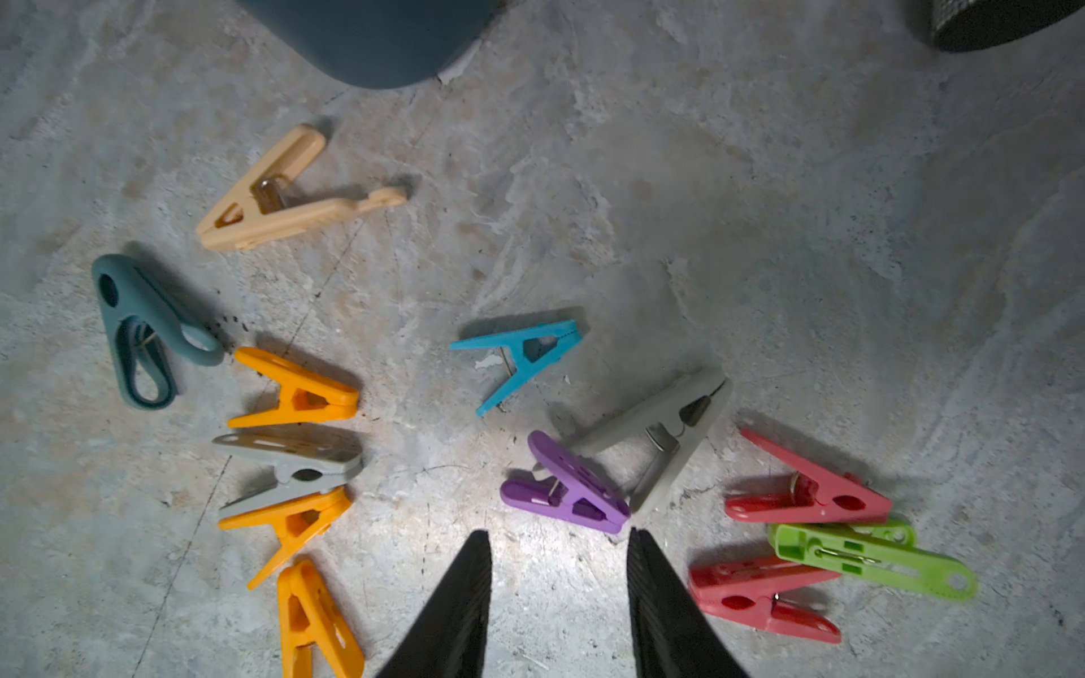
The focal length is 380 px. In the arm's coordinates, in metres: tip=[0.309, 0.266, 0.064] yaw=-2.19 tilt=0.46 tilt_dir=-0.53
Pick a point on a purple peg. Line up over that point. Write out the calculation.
Purple peg: pixel (570, 498)
Spot straight below the gripper: (555, 485)
Gap right in the picture ~ 0.005 m
Gap up in the picture ~ -0.005 m
Picture right, in the arm's axes = (cos(yaw), sin(yaw)) = (cos(-2.19), sin(-2.19)) = (-0.580, -0.814)
Picture up, in the arm's axes = (-sin(yaw), cos(yaw)) = (0.814, -0.580)
Move = gap right * picture right + gap up * picture up = 0.005 * (-0.580, -0.814) + (-0.005) * (0.814, -0.580) = (-0.007, -0.001) m
New position = tip + move = (0.309, 0.266) + (-0.007, -0.001) = (0.302, 0.265) m
Length of the move = sqrt((-0.007)**2 + (-0.001)**2) = 0.007 m
Already lined up (within 0.02 m)? 0.007 < 0.02, so yes
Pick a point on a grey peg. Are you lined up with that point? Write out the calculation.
Grey peg: pixel (311, 469)
Spot straight below the gripper: (555, 485)
Gap right in the picture ~ -0.096 m
Gap up in the picture ~ 0.002 m
Picture right, in the arm's axes = (cos(yaw), sin(yaw)) = (cos(-2.19), sin(-2.19)) = (-0.580, -0.814)
Picture up, in the arm's axes = (-sin(yaw), cos(yaw)) = (0.814, -0.580)
Move = gap right * picture right + gap up * picture up = -0.096 * (-0.580, -0.814) + 0.002 * (0.814, -0.580) = (0.057, 0.077) m
New position = tip + move = (0.309, 0.266) + (0.057, 0.077) = (0.366, 0.343) m
Length of the move = sqrt(0.057**2 + 0.077**2) = 0.096 m
Lined up (within 0.02 m)? 0.096 >= 0.02, so no
